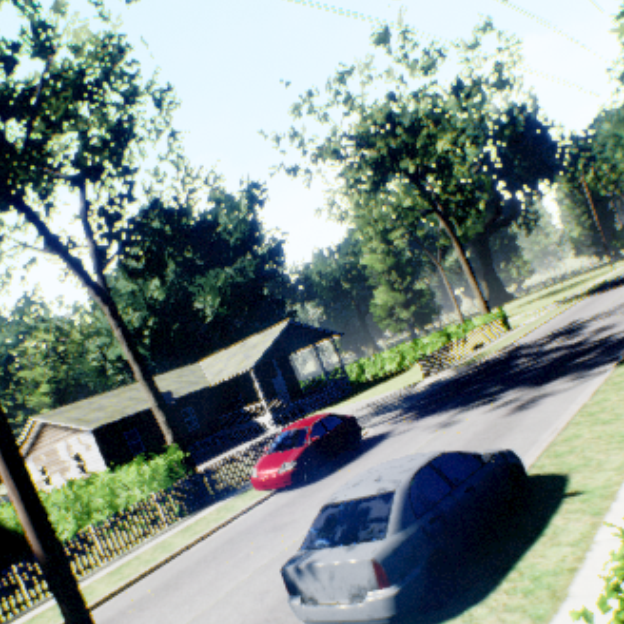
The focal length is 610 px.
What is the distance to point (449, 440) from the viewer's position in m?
16.8

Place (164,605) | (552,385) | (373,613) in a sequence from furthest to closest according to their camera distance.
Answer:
(552,385) → (164,605) → (373,613)

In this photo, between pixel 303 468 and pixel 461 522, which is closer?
pixel 461 522

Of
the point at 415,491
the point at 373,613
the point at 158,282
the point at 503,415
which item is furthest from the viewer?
the point at 158,282

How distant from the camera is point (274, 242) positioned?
62.3 metres

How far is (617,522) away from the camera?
7.75 m

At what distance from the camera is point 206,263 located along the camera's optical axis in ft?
209

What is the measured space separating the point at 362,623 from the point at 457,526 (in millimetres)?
1905

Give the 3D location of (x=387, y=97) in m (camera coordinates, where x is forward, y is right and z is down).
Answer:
(42.98, 4.69, -13.26)

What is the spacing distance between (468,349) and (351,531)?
34678 mm

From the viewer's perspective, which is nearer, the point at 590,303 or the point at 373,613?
the point at 373,613

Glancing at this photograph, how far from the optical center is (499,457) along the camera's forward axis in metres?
9.52

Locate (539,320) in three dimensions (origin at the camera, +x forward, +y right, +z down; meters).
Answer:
(45.04, 16.13, 1.03)

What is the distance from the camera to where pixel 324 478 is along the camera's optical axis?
59.1ft

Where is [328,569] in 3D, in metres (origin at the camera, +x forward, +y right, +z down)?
(6.98, 0.19, 3.15)

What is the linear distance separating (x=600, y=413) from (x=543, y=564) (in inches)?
279

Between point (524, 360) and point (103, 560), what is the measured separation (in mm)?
19509

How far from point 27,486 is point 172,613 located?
8078 mm

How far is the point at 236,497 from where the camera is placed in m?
19.7

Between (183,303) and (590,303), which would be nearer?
(590,303)

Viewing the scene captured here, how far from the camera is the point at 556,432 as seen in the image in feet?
43.2

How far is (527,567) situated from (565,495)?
2.38 metres

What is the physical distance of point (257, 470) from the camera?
1842 centimetres
